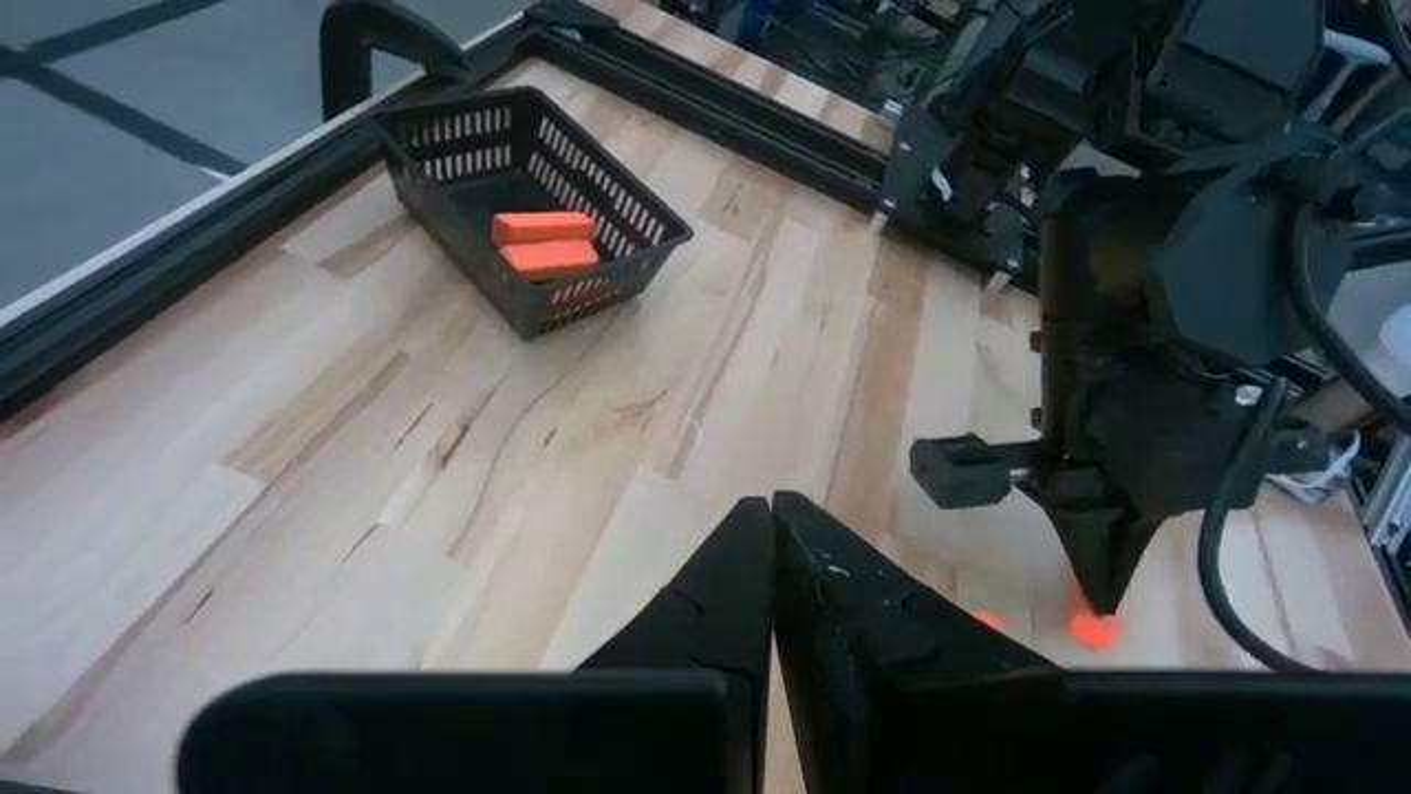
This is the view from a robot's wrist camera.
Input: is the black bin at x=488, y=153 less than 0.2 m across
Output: Yes
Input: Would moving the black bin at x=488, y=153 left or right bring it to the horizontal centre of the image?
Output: Right
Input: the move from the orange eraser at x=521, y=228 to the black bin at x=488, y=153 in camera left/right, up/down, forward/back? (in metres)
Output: Left by 0.033 m, up by 0.058 m, forward by 0.044 m
